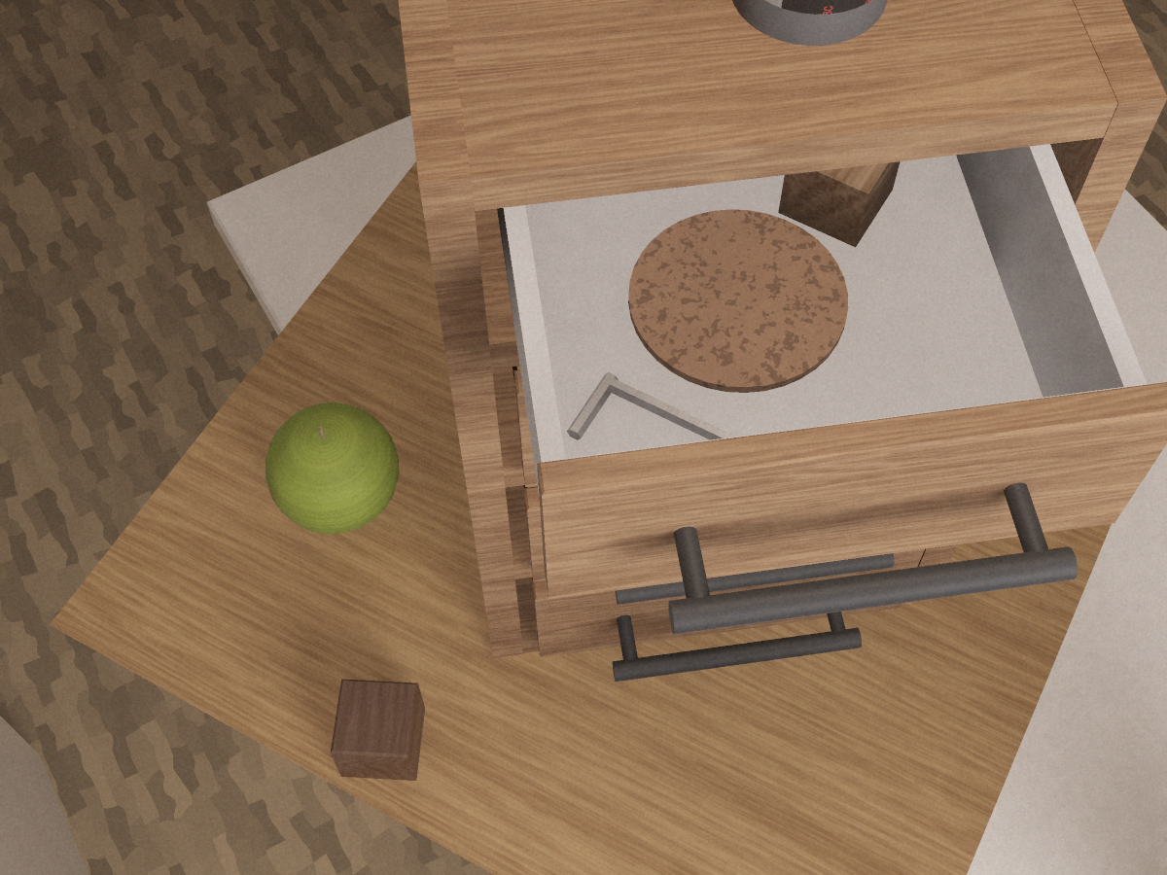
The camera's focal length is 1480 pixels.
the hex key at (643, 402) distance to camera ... 562 millimetres
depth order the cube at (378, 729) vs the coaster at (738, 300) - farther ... The cube
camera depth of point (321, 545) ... 896 millimetres
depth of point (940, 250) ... 604 millimetres
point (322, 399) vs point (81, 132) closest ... Point (322, 399)
